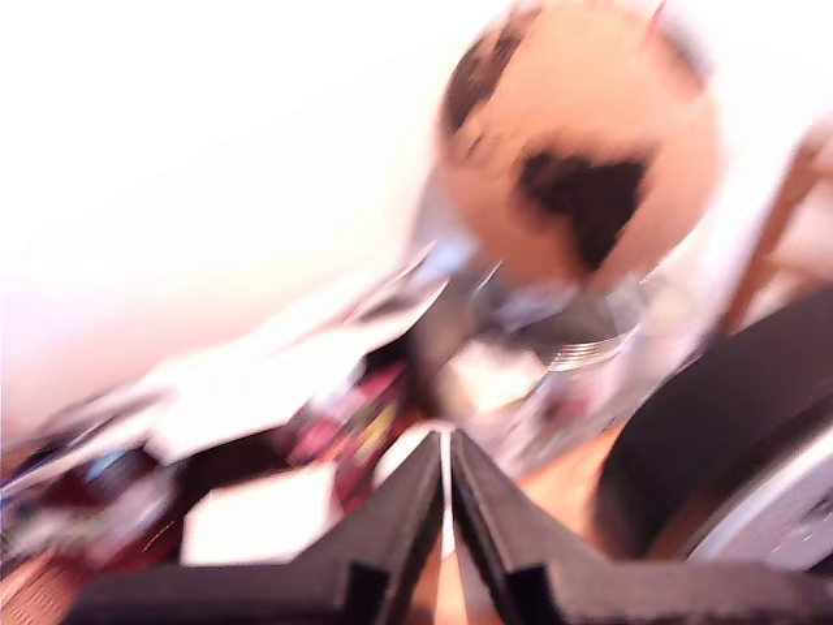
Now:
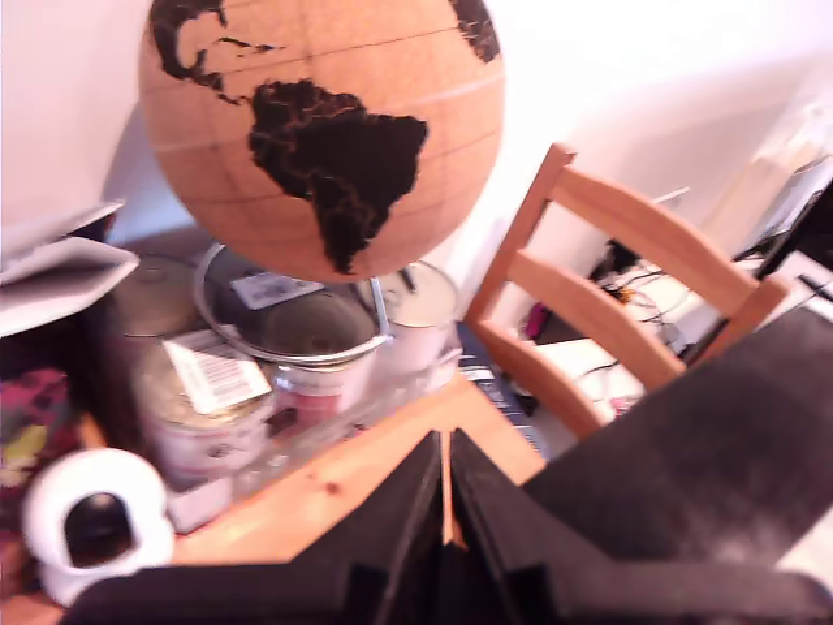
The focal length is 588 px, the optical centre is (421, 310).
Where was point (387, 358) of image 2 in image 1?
[633, 364]
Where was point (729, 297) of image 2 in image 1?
out of view
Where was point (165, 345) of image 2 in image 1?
[450, 361]
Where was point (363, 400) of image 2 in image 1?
[615, 400]
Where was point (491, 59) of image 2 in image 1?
[699, 97]
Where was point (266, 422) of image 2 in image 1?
[531, 419]
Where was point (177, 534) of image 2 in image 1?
hidden
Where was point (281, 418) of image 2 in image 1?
[543, 417]
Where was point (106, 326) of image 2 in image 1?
[407, 350]
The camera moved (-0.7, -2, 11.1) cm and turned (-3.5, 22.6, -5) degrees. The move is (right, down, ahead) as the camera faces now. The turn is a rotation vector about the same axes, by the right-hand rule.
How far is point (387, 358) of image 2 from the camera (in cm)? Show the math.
Same point in image 1: (633, 364)
Lens distortion: small
With the camera's turn undone = (633, 364) rotated by (3.5, -22.6, 5) degrees = (389, 333)
Disparity in y = 333 - 358 = -25 px
Pixels from centre = 333 - 310 = 23 px
Depth = (focal length * move down - pixels from centre * move ahead) / disparity = (588 * (-2) - 23 * 11.1) / (-25) = (-1176 - 255.3) / (-25) = -1431.3 / (-25) = 57.3 cm
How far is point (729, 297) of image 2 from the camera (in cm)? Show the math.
Same point in image 1: out of view, so can't triangulate
Depth by eye: about 70.9 cm
